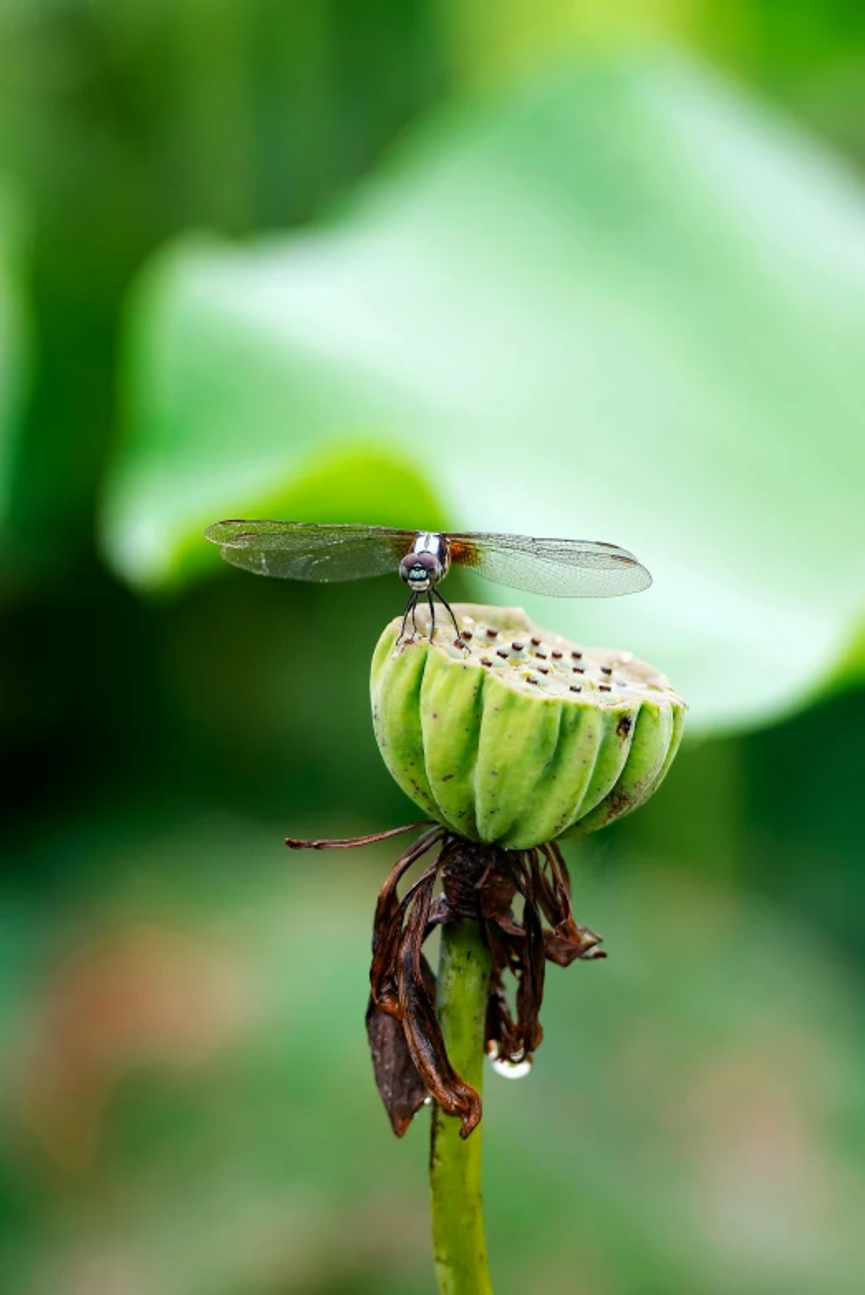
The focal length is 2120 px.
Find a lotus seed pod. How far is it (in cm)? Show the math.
Position in the image: (521, 726)
Endpoints: (372, 693), (670, 759)
Span in pixels = sqrt((670 - 372)**2 + (759 - 693)**2) = 305 px
Real span ~ 4.9 cm
Distance from the camera = focal length * real span / span in pixels = 2120 * 4.9 / 305 = 34.1 cm
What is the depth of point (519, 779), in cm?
33.3
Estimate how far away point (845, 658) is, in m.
0.487
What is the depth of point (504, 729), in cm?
33.6
